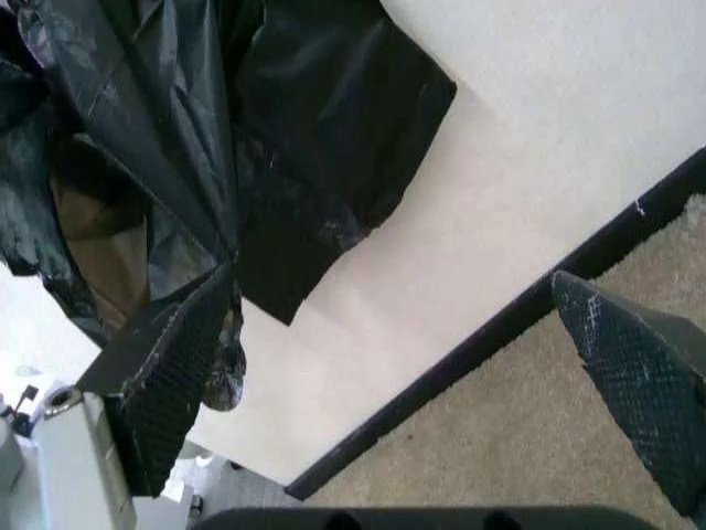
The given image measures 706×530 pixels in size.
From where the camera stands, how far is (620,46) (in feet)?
1.160

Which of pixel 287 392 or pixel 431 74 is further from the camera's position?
pixel 287 392

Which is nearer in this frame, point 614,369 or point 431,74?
point 614,369

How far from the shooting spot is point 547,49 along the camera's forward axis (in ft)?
1.165

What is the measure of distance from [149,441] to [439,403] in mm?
618

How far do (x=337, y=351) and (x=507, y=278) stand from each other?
0.275 meters

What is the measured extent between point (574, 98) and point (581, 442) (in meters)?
0.312

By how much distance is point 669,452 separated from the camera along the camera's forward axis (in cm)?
7.7

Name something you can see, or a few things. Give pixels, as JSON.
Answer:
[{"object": "bag", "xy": [99, 88]}]

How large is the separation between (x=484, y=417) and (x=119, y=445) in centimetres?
57.6

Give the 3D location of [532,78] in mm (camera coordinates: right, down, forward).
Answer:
(191, -149, 370)

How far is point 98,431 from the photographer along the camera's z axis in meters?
0.064

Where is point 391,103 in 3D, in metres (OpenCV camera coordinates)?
(0.038, -0.113, 0.323)

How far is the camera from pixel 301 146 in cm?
35.0

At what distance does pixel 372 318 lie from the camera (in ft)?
1.806

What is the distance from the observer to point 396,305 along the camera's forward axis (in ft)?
1.759

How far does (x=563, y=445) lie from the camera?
46.2 cm

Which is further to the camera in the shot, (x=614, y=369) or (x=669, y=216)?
(x=669, y=216)
